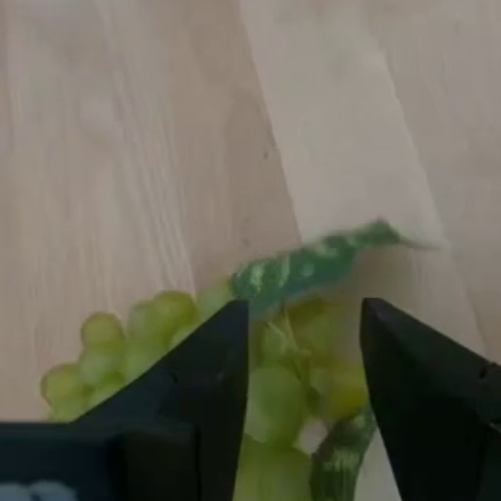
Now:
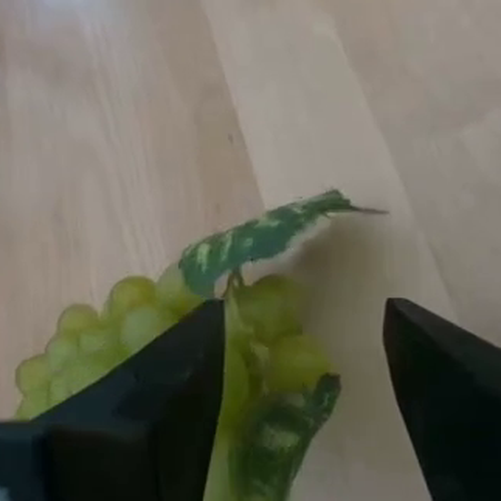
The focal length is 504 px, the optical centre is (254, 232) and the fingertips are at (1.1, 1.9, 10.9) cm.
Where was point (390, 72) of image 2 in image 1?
[437, 111]
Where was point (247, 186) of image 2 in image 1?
[281, 204]
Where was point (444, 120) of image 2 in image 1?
[487, 166]
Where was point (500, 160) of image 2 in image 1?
out of view
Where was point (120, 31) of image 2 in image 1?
[142, 18]
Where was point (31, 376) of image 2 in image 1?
[61, 386]
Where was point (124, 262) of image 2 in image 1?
[144, 267]
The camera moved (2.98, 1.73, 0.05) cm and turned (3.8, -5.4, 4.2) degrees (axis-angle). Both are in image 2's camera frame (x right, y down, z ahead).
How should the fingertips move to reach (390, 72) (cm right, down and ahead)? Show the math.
Match in image 1: (437, 111)
Lens distortion: small
With the camera's turn undone = (437, 111) rotated by (-3.8, 5.4, -4.2) degrees = (481, 127)
Parallax in x = 481 - 390 = 91 px
Pixels from centre = 481 - 254 = 227 px
Depth = (focal length * move right - pixels from centre * move ahead) / parallax = (504 * 2.98 - 227 * 0.05) / 91 = (1501.92 - 11.35) / 91 = 1490.57 / 91 = 16.4 cm
Right of the camera = (x - centre x) * depth / focal length = (390 - 254) * 16.4 / 504 = 4.4 cm
Down from the camera = (y - centre y) * depth / focal length = (72 - 232) * 16.4 / 504 = -5.2 cm
Offset = (right, down, depth) - fingertips = (4.4, -5.2, 16.4) - (1.1, 1.9, 10.9) = (3.3, -7.1, 5.5) cm
Would closing now pinch that exact spot? no
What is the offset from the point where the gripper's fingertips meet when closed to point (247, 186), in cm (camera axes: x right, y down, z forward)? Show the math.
Match in image 1: (281, 204)
Lens distortion: small
With the camera's turn undone = (281, 204) rotated by (-3.8, 5.4, -4.2) degrees = (328, 234)
Parallax in x = 328 - 247 = 81 px
Pixels from centre = 328 - 254 = 74 px
Depth = (focal length * move right - pixels from centre * move ahead) / parallax = (504 * 2.98 - 74 * 0.05) / 81 = (1501.92 - 3.7) / 81 = 1498.22 / 81 = 18.5 cm
Right of the camera = (x - centre x) * depth / focal length = (247 - 254) * 18.5 / 504 = -0.3 cm
Down from the camera = (y - centre y) * depth / focal length = (186 - 232) * 18.5 / 504 = -1.7 cm
Offset = (right, down, depth) - fingertips = (-0.3, -1.7, 18.5) - (1.1, 1.9, 10.9) = (-1.4, -3.6, 7.6) cm
Would closing now pinch that exact spot? no
